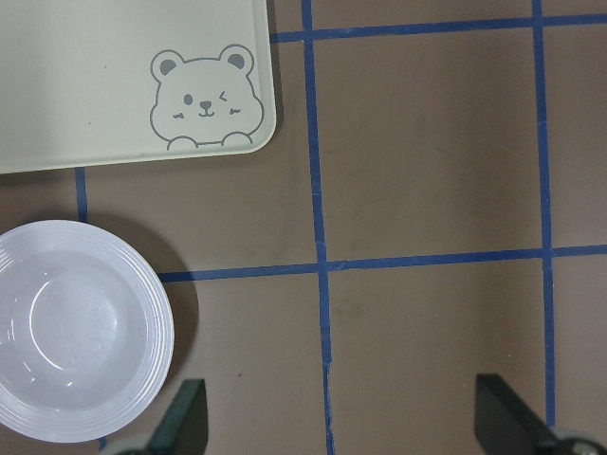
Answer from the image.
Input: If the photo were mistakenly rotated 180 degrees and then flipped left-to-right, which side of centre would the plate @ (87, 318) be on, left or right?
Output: left
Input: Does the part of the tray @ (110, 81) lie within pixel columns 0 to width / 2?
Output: yes
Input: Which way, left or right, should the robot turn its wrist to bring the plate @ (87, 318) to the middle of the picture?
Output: left
